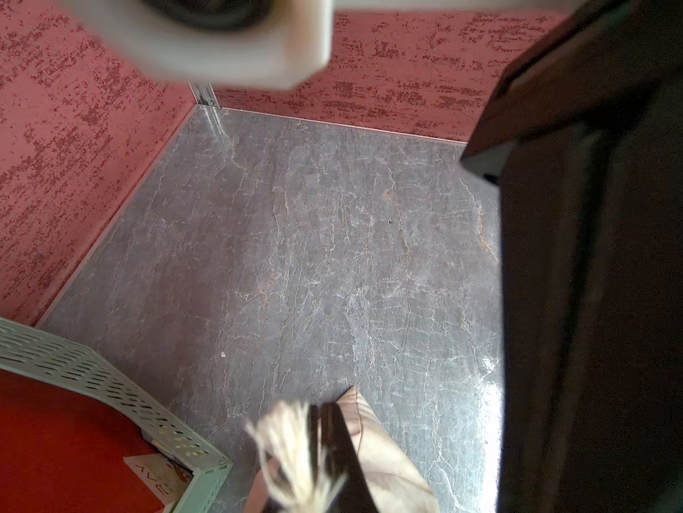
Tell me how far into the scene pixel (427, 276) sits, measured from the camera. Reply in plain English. Looking through the camera, pixel (427, 276) is about 43.3 centimeters away.
